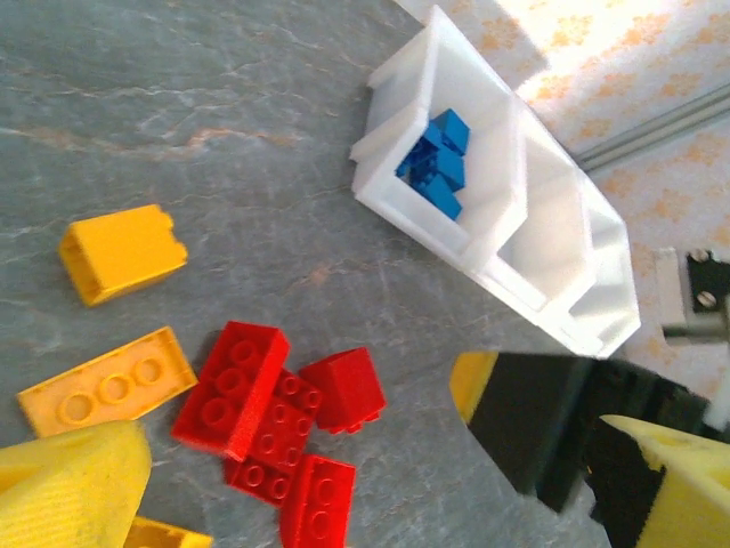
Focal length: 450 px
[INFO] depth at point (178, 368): 218 millimetres
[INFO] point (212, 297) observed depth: 250 millimetres
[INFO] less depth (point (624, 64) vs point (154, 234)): Point (154, 234)
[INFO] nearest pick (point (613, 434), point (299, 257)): Point (613, 434)
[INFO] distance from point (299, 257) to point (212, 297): 69 millimetres
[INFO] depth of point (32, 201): 204 millimetres
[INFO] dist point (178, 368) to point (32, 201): 102 millimetres
